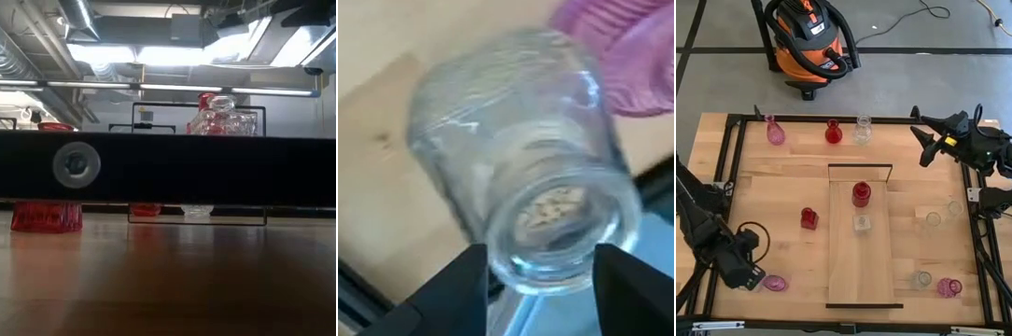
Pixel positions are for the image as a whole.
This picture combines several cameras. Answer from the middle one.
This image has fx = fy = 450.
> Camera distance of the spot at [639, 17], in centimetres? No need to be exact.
approximately 17 cm
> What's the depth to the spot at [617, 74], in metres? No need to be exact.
approximately 0.17 m
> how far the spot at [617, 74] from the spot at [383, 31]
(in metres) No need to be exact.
approximately 0.11 m
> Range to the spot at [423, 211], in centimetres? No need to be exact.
approximately 27 cm
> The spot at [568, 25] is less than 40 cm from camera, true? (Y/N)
Y
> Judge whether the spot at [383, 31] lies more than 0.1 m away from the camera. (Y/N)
Y
